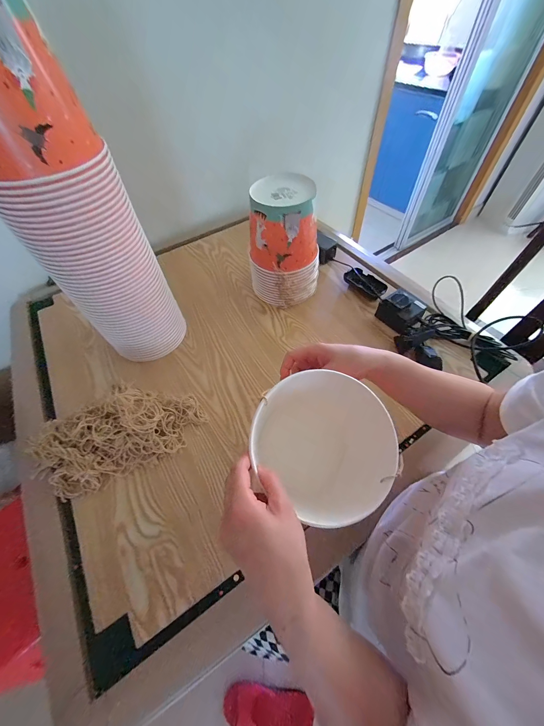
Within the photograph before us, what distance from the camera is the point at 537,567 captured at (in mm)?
187

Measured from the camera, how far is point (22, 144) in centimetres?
27.9

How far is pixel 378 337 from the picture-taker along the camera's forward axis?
0.59 meters

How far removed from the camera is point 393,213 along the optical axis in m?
2.12

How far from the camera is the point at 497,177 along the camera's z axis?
5.950 feet

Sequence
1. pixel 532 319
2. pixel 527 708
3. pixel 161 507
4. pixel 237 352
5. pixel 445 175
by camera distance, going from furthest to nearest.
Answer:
pixel 445 175, pixel 532 319, pixel 237 352, pixel 161 507, pixel 527 708

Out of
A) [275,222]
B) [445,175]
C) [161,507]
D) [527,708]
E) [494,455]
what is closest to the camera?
[527,708]

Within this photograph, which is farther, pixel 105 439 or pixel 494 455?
pixel 105 439

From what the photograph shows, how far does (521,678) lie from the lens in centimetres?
15.9

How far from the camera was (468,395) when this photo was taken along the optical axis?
382mm

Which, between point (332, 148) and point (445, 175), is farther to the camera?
point (445, 175)

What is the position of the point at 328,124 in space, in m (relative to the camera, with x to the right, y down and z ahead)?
(0.274, -1.158, 1.285)

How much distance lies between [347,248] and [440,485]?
2.113 ft

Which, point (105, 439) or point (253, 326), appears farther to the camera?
point (253, 326)

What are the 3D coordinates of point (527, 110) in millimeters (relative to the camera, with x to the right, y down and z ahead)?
(1494, -1475, 1547)

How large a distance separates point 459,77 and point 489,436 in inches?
79.77

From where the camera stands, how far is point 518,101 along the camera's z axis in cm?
151.0

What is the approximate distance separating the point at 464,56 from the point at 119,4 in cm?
160.4

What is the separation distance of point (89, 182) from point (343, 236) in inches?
26.33

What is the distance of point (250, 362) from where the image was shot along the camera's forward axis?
554mm

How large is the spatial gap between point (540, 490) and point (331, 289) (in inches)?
21.50

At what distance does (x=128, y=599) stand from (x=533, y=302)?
9.353 ft

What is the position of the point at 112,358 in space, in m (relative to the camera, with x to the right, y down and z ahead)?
(-0.338, -0.010, 0.558)
